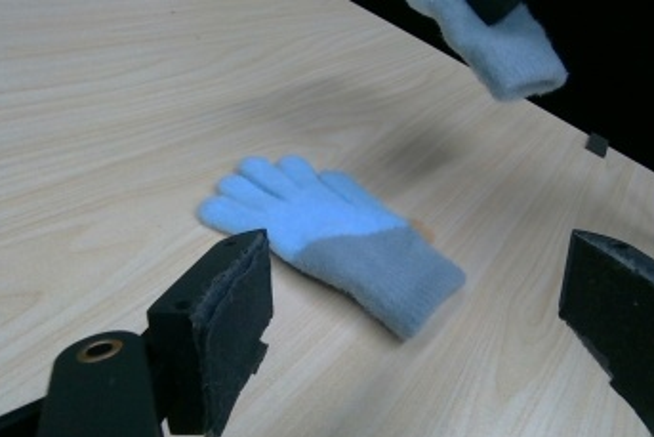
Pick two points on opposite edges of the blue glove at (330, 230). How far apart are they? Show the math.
Real size ≈ 12.9 cm
Endpoints: (234, 175), (445, 297)
Size in pixels = √((445 − 234)² + (297 − 175)²) = 244 px
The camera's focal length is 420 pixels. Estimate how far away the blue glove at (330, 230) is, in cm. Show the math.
Depth = focal length × real size ÷ size in pixels = 420 × 12.9 ÷ 244 = 22.2 cm
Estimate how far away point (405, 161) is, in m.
0.297
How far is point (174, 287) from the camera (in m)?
0.070
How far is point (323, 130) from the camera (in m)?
0.292
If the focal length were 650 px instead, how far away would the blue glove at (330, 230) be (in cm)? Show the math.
Depth = focal length × real size ÷ size in pixels = 650 × 12.9 ÷ 244 = 34.4 cm
